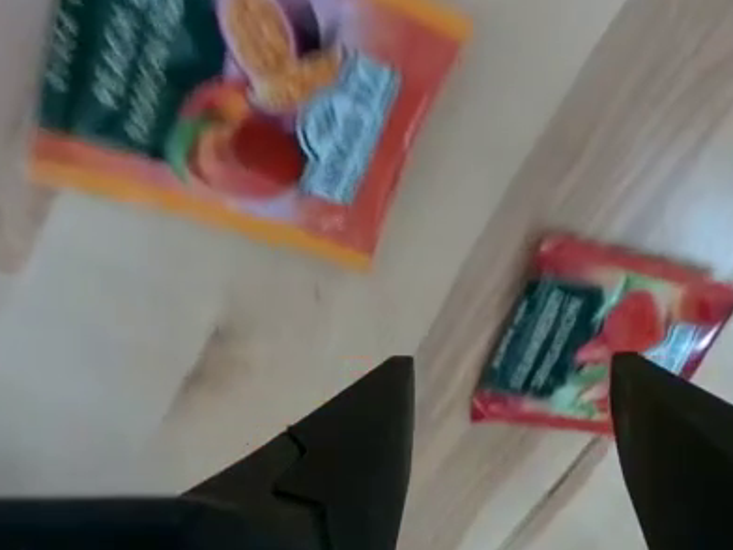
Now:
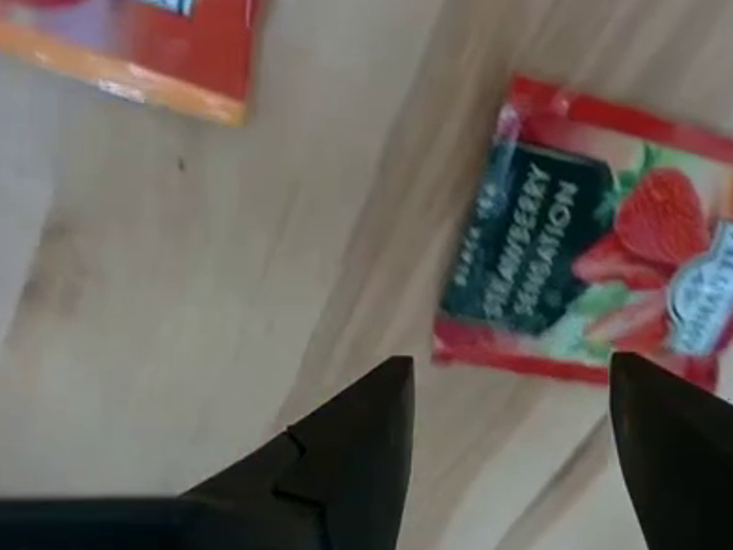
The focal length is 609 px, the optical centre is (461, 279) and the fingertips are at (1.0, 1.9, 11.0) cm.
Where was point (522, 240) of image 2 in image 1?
[541, 338]
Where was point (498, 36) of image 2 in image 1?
[534, 212]
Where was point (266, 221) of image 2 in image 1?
[368, 331]
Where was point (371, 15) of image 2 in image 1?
[457, 201]
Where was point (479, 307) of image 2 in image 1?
[507, 382]
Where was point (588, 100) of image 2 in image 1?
[591, 247]
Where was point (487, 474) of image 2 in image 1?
[495, 498]
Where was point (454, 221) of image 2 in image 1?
[492, 329]
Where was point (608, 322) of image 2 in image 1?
[593, 389]
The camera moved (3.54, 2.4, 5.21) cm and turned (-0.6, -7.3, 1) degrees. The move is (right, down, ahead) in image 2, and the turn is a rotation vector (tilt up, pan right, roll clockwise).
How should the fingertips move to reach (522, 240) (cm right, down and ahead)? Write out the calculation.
Match in image 1: (541, 338)
Lens distortion: small
Corrected for the turn = (541, 338) rotated by (0.6, 7.3, -1) degrees = (623, 331)
Parallax in x = 623 - 522 = 101 px
Pixels from centre = 623 - 461 = 162 px
Depth = (focal length × move right - pixels from centre × move ahead) / parallax = (609 × 3.54 - 162 × 5.21) / 101 = (2155.86 - 844.02) / 101 = 1311.84 / 101 = 13.0 cm
Right of the camera = (x - centre x) × depth / focal length = (522 - 461) × 13.0 / 609 = 1.3 cm
Down from the camera = (y - centre y) × depth / focal length = (240 - 279) × 13.0 / 609 = -0.8 cm
Offset = (right, down, depth) - fingertips = (1.3, -0.8, 13.0) - (1.0, 1.9, 11.0) = (0.3, -2.7, 2.0) cm
Between the fingers? no
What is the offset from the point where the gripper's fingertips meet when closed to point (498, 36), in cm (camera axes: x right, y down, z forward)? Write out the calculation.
Match in image 1: (534, 212)
Lens distortion: small
Corrected for the turn = (534, 212) rotated by (0.6, 7.3, -1) degrees = (613, 202)
Parallax in y = 202 - 36 = 166 px
Pixels from centre = 202 - 279 = -77 px
Depth = (focal length × move down - pixels from centre × move ahead) / parallax = (609 × 2.4 - (-77) × 5.21) / 166 = (1461.6 - (-401.17)) / 166 = 1862.77 / 166 = 11.2 cm
Right of the camera = (x - centre x) × depth / focal length = (498 - 461) × 11.2 / 609 = 0.7 cm
Down from the camera = (y - centre y) × depth / focal length = (36 - 279) × 11.2 / 609 = -4.5 cm
Offset = (right, down, depth) - fingertips = (0.7, -4.5, 11.2) - (1.0, 1.9, 11.0) = (-0.3, -6.4, 0.2) cm
Between the fingers? no
